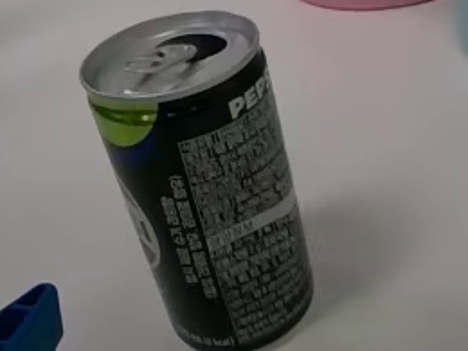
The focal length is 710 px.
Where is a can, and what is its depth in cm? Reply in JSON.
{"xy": [191, 130], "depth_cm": 19.0}
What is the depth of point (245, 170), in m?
0.205
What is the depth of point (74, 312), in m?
0.266
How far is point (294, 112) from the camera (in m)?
0.364
